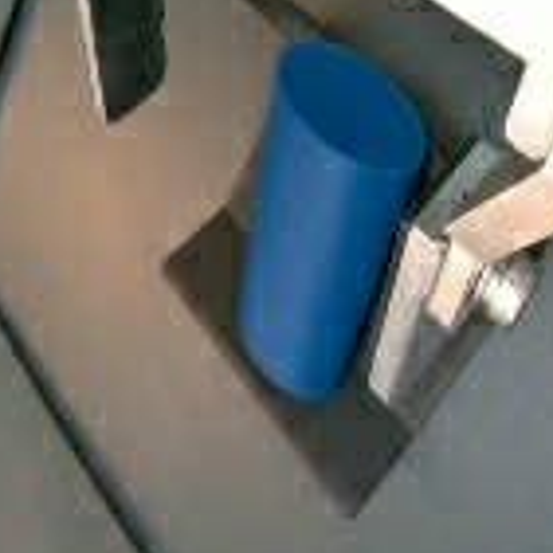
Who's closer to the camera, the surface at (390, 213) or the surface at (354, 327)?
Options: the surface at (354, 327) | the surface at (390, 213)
the surface at (390, 213)
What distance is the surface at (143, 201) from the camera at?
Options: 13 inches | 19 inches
13 inches
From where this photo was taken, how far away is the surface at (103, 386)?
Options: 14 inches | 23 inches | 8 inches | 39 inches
14 inches
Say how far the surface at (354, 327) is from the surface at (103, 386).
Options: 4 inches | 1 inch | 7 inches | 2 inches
7 inches
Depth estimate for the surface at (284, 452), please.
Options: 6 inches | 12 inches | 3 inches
12 inches
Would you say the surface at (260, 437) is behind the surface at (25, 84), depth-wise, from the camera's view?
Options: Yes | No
No
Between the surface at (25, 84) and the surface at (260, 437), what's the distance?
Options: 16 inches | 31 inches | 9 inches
9 inches
